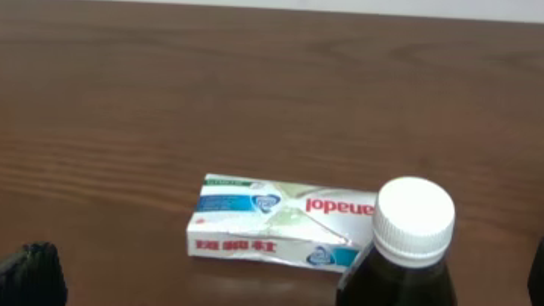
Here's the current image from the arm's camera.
Taken left-right from the claw, the bottle is located 4.3 cm to the right.
Seen from the camera, the bottle lies at a depth of 19.1 cm.
To line the gripper up with the bottle in its own frame, it must move 8.3 cm down.
